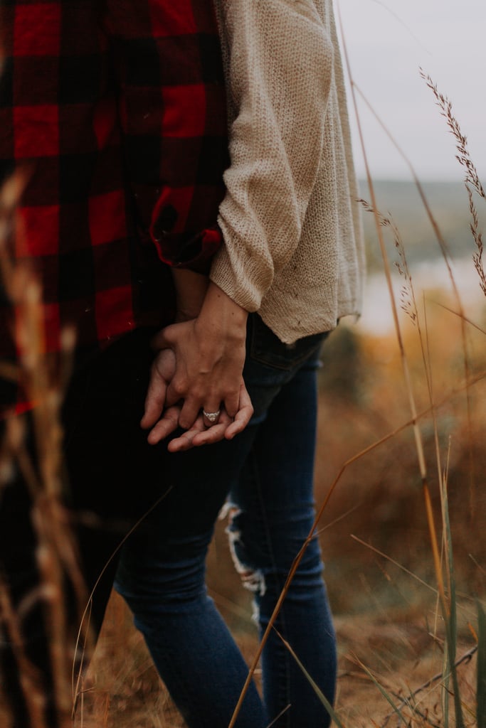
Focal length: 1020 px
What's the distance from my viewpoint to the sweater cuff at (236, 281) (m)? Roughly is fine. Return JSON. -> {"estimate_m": 1.19}
